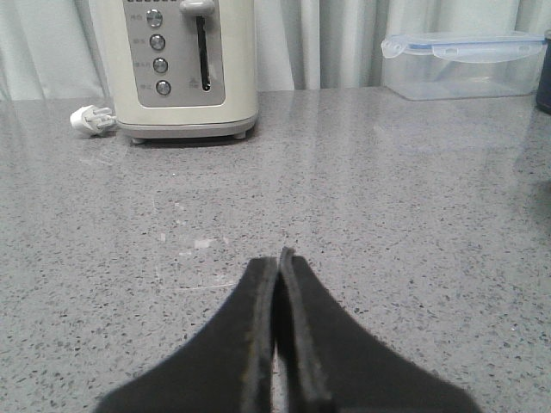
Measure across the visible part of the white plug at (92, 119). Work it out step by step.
True span ≈ 3.3 cm
Edges: (92, 105), (94, 135)
Span in the image = √((94 - 92)² + (135 - 105)²) = 30 px
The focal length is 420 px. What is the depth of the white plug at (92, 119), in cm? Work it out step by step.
Distance = focal length · true span / span in the image = 420 · 3.3 / 30 = 46.2 cm
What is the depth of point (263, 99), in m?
0.62
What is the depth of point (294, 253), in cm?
25.6
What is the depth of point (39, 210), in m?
0.32
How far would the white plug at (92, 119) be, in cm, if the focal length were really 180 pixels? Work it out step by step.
Distance = focal length · true span / span in the image = 180 · 3.3 / 30 = 19.8 cm
